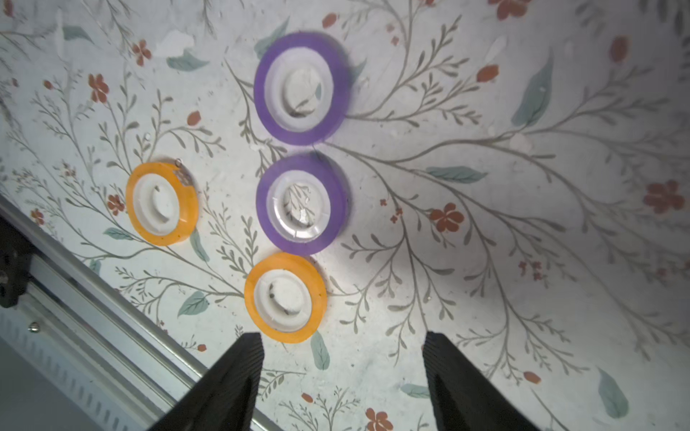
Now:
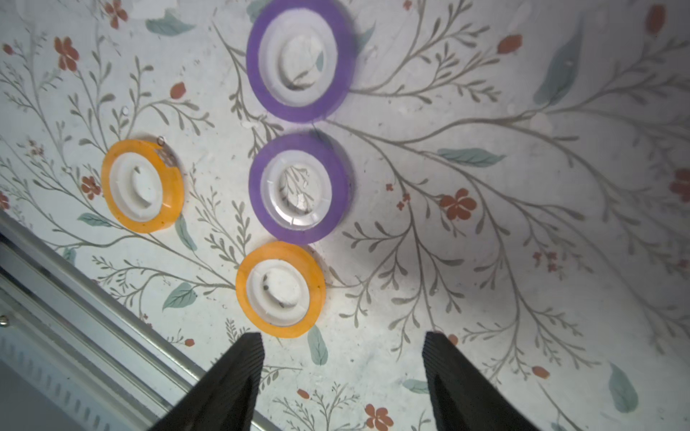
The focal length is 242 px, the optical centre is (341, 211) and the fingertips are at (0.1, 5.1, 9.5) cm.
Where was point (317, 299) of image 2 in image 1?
[319, 306]
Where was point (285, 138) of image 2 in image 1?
[289, 159]
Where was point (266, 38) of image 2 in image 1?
[271, 72]
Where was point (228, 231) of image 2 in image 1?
[237, 243]
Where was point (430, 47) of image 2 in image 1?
[416, 77]
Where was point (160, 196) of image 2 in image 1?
[177, 212]
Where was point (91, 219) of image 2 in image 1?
[115, 233]
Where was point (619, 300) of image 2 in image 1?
[602, 307]
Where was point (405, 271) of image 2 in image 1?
[400, 280]
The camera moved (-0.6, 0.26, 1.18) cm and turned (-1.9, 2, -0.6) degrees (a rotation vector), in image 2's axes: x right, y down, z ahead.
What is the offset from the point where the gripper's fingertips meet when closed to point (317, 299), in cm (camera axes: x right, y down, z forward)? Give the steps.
Same point in image 1: (319, 306)
Lens distortion: small
With the camera's turn undone = (319, 306) rotated by (1.9, -2, 0.6) degrees = (310, 297)
Disparity in x = 310 - 317 = -7 px, too small to triangulate
Estimated depth ≈ 13.9 cm
Right of the camera ≈ -1.4 cm
Down from the camera ≈ 4.7 cm
Offset = (right, down, depth) - fingertips = (-1.4, 4.7, 13.9) - (0.1, 5.1, 9.5) = (-1.5, -0.4, 4.4) cm
Would the fingertips close on that exact spot? no
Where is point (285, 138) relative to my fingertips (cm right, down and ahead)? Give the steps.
Same point in image 1: (289, 159)
Lens distortion: small
With the camera's turn undone = (289, 159) rotated by (1.9, -2, 0.6) degrees = (280, 149)
Disparity in y = 149 - 138 = 11 px
Pixels from centre = 149 - 211 = -62 px
Depth = (focal length · move down - pixels from centre · move ahead) / disparity = (242 · 0.26 - (-62) · 1.18) / 11 = (62.92 - (-73.16)) / 11 = 136.08 / 11 = 12.4 cm
Right of the camera ≈ -2.9 cm
Down from the camera ≈ -3.5 cm
Offset = (right, down, depth) - fingertips = (-2.9, -3.5, 12.4) - (0.1, 5.1, 9.5) = (-3.0, -8.6, 2.9) cm
Would the fingertips close on that exact spot? no
